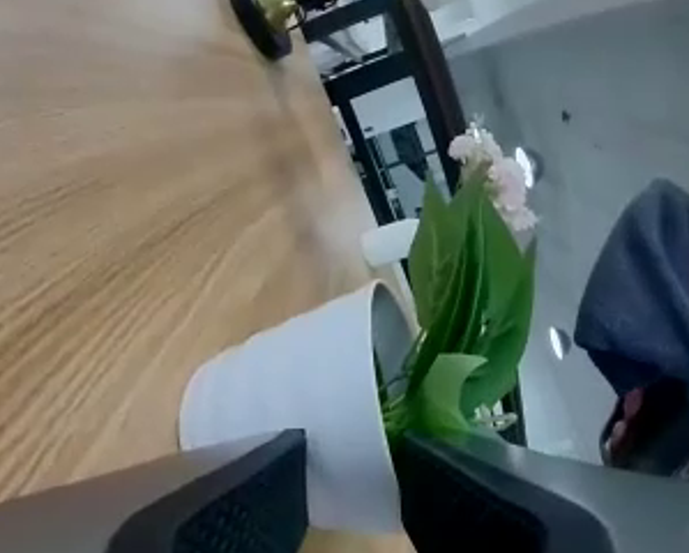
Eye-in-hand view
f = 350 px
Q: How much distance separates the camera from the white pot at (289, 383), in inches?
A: I'd say 4.7 inches.
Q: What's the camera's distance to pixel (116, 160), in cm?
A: 14.2 centimeters from the camera.
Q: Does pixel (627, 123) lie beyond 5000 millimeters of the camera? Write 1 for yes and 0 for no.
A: 0
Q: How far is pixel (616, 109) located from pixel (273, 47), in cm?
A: roughly 453.3 centimeters
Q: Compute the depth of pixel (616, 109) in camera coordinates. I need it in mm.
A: Looks like 3135 millimeters.
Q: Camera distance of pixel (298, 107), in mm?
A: I'd say 450 millimeters.
